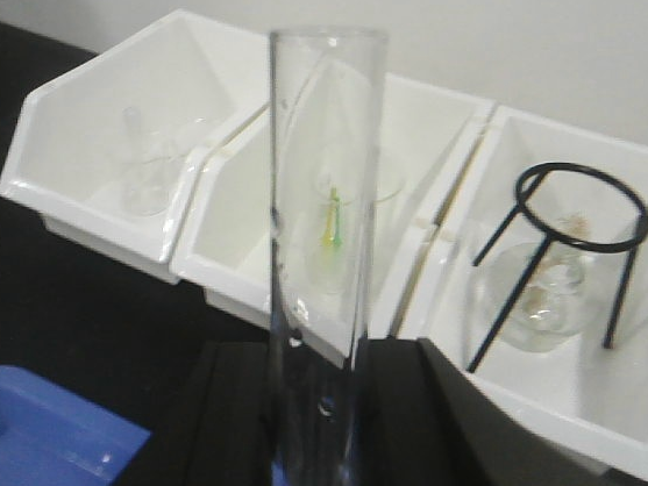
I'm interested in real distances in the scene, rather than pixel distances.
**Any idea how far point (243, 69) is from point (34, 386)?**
0.348 metres

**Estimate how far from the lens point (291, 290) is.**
0.103 metres

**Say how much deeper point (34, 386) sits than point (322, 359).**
0.266 metres

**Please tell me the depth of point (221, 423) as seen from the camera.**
0.085 metres

